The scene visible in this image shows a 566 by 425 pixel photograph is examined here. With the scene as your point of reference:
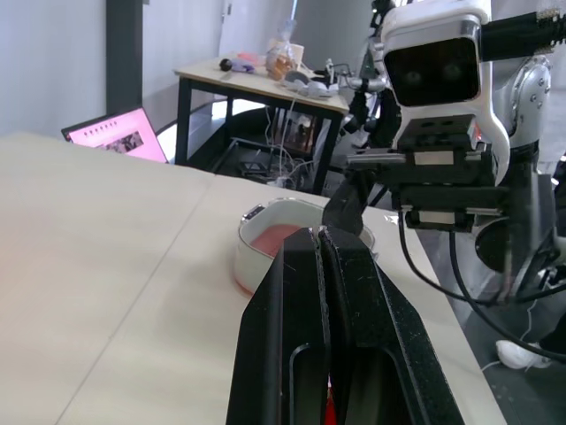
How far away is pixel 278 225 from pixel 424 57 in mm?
341

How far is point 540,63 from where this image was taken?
25.7 centimetres

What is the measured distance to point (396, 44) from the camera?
158 mm

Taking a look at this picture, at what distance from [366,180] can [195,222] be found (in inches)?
14.84

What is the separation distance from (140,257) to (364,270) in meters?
0.414

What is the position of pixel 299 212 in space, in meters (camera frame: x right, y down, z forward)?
(0.019, 0.001, 0.492)

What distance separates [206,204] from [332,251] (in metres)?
0.522

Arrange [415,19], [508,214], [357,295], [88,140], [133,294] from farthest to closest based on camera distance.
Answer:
[88,140]
[133,294]
[508,214]
[415,19]
[357,295]

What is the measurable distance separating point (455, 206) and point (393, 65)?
0.262 feet

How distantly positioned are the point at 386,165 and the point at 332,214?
0.041m

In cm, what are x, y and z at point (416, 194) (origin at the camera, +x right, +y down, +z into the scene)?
(7.1, -0.9, 19.1)

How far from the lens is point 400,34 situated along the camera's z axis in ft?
0.512

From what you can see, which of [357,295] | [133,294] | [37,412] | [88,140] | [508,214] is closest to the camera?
[357,295]

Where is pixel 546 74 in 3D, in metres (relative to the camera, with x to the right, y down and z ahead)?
(0.195, -0.102, 0.259)

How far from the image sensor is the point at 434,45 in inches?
6.00

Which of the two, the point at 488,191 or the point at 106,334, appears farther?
the point at 106,334

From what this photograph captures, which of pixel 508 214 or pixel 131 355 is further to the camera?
pixel 131 355

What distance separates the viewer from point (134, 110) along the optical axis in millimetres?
970

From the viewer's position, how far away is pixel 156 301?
375mm

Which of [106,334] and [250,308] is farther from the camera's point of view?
[106,334]

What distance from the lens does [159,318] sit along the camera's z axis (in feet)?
1.169

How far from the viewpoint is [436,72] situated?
162mm

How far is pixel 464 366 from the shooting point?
0.383m
